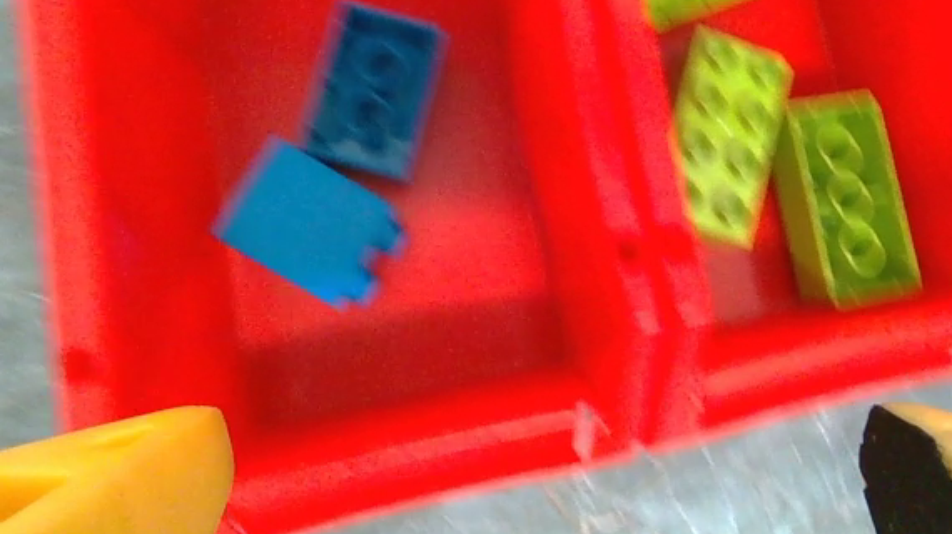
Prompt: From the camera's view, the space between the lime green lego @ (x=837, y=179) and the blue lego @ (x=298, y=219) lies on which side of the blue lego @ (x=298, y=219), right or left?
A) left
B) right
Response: B

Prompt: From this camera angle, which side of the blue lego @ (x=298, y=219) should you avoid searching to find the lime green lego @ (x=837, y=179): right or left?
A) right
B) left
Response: B

